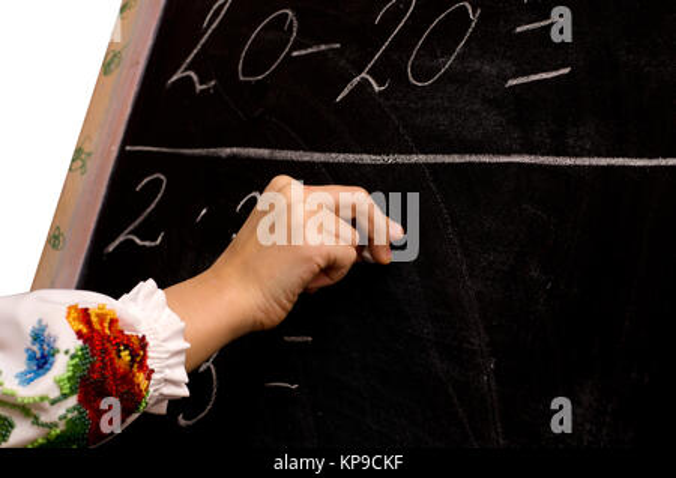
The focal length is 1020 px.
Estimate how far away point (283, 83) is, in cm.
75.7
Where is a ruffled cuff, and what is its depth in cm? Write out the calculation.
Location: (159, 343)
Edge pixels: (144, 281), (165, 412)
Apparent size = sqrt((165 - 144)^2 + (412 - 281)^2) = 133 px
Physical size ≈ 8.0 cm
Depth = focal length * physical size / apparent size = 1020 * 8.0 / 133 = 61.4 cm
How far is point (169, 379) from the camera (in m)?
0.616
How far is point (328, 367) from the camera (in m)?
0.700
